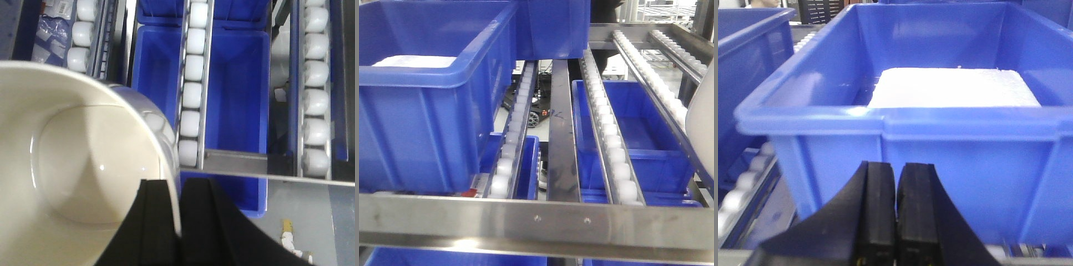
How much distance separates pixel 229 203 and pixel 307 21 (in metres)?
0.334

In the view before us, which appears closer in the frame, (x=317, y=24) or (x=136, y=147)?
(x=136, y=147)

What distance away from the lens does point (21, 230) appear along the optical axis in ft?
0.512

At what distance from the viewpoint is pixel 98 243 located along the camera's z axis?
0.166 meters

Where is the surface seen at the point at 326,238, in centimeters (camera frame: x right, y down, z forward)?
(52.3, 40.5, 97.4)

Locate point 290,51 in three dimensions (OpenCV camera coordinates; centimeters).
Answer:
(15.2, -9.8, 37.4)

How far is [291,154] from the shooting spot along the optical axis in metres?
0.332

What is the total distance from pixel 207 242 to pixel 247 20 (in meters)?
0.739

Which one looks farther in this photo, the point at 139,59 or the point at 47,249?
the point at 139,59

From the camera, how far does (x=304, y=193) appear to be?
102.5cm

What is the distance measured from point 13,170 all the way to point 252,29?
704 mm

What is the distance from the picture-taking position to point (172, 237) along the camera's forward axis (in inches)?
3.08

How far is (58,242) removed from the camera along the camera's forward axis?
162mm

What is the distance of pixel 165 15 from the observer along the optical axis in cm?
71.5

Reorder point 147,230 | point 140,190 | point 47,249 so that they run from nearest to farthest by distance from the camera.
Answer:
point 147,230, point 140,190, point 47,249

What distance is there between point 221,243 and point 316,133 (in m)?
0.281

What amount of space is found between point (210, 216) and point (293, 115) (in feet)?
0.937

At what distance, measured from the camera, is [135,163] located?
0.576ft

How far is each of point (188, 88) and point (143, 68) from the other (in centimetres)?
46.5

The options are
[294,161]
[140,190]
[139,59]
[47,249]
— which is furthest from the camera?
[139,59]

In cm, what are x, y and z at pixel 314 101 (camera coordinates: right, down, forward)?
(15.9, -2.7, 32.2)

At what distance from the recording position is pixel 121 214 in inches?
7.00

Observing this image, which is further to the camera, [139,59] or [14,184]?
[139,59]
